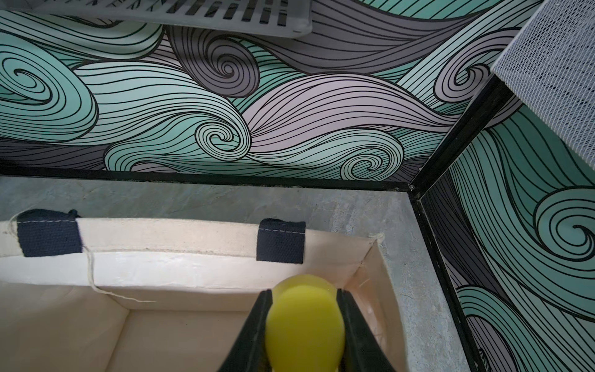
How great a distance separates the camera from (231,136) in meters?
0.443

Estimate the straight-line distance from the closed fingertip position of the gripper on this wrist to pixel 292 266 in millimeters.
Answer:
80

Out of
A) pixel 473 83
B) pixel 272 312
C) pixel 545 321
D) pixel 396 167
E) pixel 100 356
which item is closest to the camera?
pixel 272 312

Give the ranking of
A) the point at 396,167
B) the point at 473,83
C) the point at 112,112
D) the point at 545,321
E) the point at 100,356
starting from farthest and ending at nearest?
1. the point at 396,167
2. the point at 112,112
3. the point at 473,83
4. the point at 545,321
5. the point at 100,356

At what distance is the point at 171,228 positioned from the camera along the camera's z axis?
0.164m

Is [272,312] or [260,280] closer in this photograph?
[272,312]

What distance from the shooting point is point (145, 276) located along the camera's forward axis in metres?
0.181

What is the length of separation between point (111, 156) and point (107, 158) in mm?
12

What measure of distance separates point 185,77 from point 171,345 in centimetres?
38.5

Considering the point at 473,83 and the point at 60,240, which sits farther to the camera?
the point at 473,83

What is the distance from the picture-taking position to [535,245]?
301 mm

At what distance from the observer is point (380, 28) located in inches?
11.69

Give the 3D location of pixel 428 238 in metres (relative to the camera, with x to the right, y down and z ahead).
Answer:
(0.281, 0.113, 0.468)

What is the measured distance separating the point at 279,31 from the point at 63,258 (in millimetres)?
248

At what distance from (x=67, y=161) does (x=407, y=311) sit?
0.776m

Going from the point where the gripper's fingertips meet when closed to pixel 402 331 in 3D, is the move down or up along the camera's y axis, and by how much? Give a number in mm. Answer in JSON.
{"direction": "down", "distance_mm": 31}

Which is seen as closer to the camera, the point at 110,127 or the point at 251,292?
the point at 251,292

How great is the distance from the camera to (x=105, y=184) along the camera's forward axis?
0.433 meters

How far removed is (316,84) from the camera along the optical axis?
360 millimetres

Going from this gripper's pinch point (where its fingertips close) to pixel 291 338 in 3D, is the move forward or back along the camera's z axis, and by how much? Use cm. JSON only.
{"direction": "back", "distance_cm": 2.4}

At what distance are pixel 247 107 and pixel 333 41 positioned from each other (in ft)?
0.599

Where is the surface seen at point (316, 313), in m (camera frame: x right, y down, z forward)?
(0.005, 0.043, 0.074)

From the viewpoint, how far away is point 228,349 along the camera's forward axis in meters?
0.307

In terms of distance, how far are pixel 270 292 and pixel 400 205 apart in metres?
0.477

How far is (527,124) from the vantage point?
1.019 feet

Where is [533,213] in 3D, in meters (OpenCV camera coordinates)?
(0.334, 0.039, 0.301)

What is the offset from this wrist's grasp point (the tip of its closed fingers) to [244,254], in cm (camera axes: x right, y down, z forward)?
(-4.9, 0.3, 7.5)
